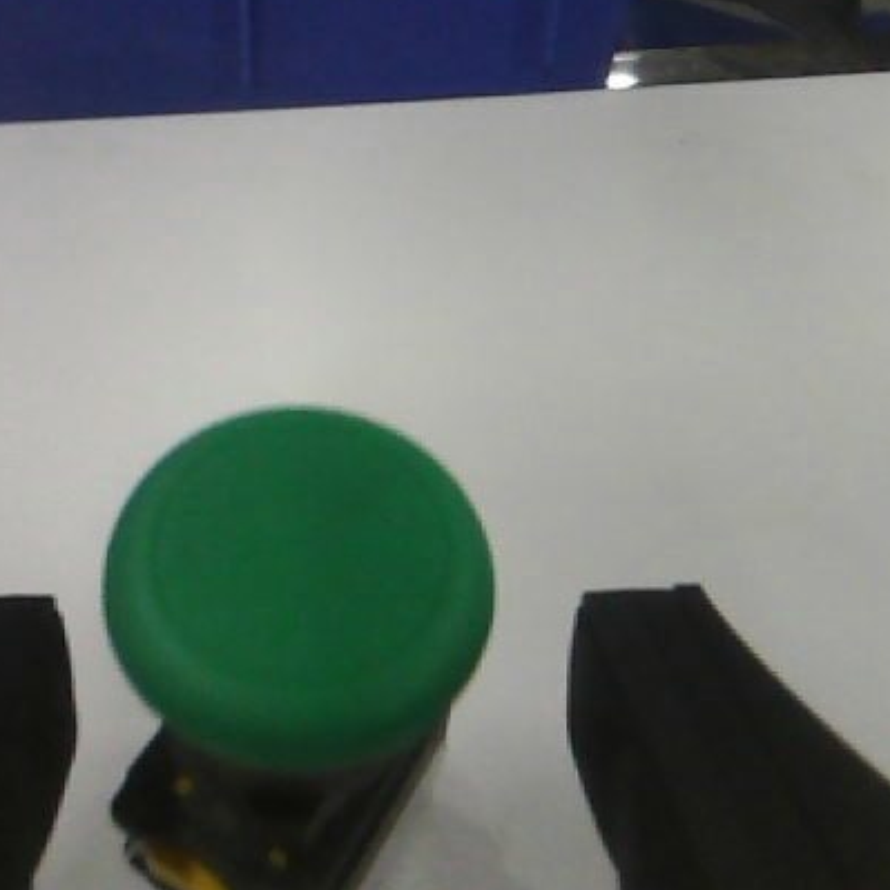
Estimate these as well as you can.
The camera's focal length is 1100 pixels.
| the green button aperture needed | 0.04 metres |
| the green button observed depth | 0.11 metres |
